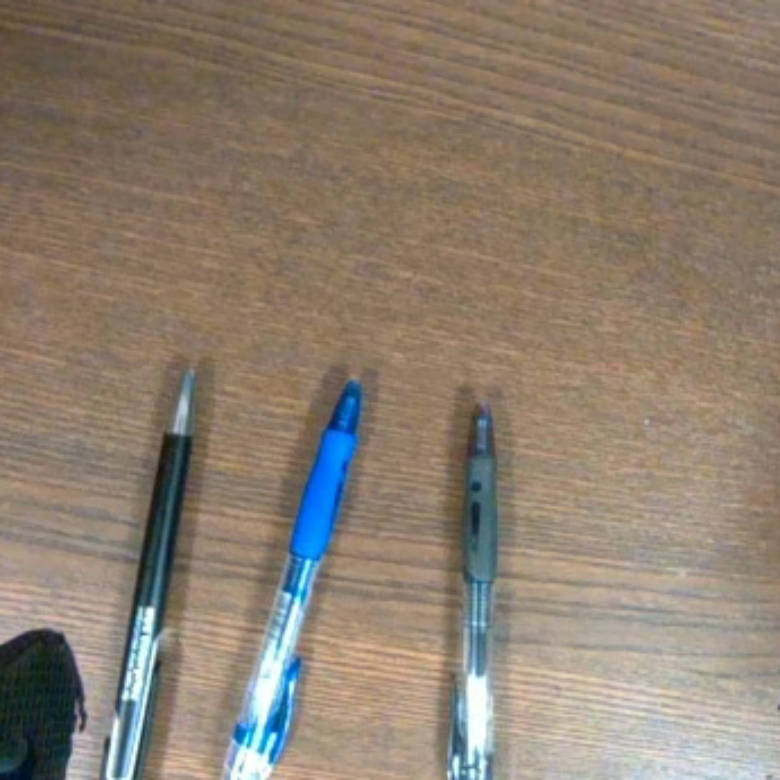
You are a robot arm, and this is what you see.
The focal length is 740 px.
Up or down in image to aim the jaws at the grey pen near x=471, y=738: down
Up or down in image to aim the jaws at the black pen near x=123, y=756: down
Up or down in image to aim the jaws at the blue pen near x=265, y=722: down
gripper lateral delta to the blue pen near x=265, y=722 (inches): left 2.2
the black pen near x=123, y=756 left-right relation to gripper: left
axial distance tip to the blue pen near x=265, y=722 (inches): 3.5
